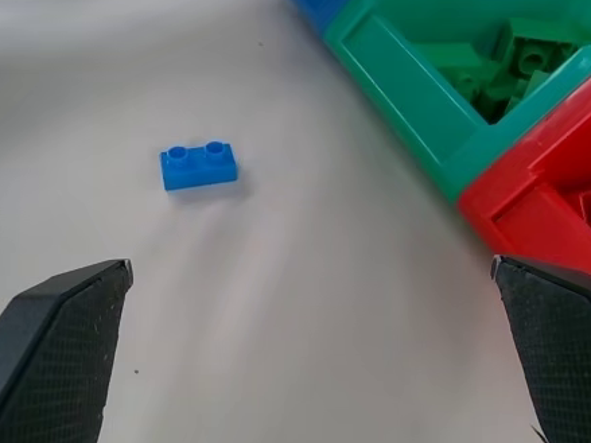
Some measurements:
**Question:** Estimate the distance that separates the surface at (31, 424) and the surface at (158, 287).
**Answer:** Roughly 14.0 centimeters.

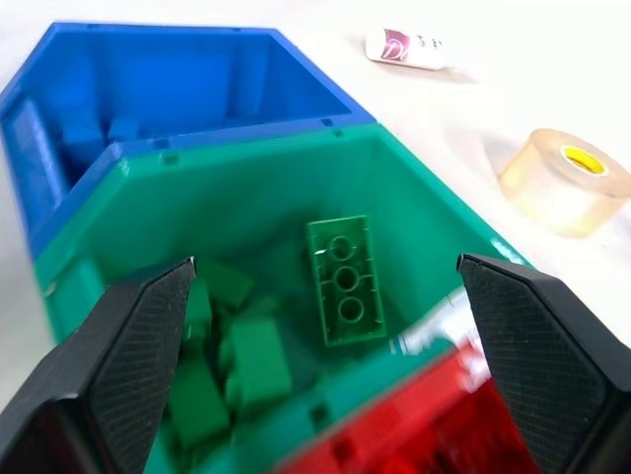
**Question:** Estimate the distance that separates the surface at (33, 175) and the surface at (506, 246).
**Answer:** Roughly 22.0 centimeters.

